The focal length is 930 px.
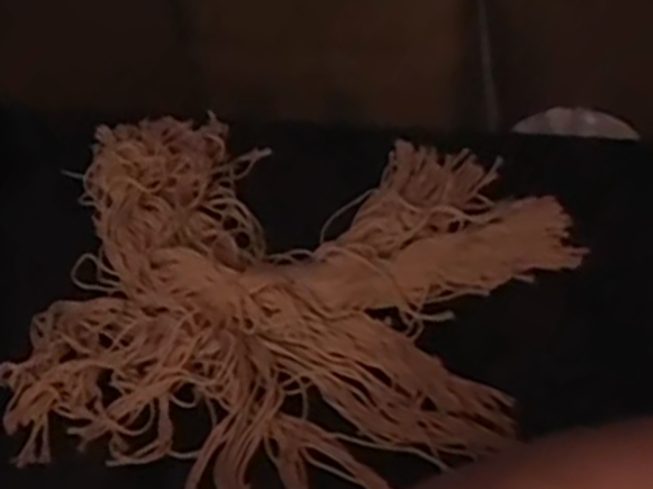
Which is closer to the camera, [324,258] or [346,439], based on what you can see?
[346,439]

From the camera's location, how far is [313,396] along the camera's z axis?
47.9cm

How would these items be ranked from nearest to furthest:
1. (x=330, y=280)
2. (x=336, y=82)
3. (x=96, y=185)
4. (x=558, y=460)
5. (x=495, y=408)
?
(x=558, y=460)
(x=495, y=408)
(x=330, y=280)
(x=96, y=185)
(x=336, y=82)

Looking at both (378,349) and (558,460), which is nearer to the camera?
(558,460)

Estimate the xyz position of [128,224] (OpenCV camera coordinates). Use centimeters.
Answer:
(-12.1, -1.2, 56.6)

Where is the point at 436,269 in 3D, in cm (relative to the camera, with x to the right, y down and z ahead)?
(6.1, 1.4, 52.3)

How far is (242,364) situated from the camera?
0.485 m

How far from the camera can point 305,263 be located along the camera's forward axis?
0.530 m

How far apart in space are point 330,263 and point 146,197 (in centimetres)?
13.1

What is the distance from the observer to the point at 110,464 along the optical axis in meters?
0.464

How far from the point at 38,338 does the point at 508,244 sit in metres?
0.274

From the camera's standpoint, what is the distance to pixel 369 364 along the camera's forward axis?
19.11 inches

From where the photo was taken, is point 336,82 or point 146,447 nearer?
point 146,447

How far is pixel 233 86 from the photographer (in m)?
1.482

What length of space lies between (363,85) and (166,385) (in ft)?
2.992

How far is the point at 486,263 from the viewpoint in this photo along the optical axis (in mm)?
524

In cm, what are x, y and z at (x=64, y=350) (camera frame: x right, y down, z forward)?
(-14.5, 5.9, 50.9)

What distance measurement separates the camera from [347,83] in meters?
1.344

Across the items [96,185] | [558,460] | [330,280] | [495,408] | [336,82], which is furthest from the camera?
[336,82]

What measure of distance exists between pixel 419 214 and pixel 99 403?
212mm

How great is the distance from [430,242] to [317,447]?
142mm

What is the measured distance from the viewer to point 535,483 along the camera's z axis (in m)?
0.296
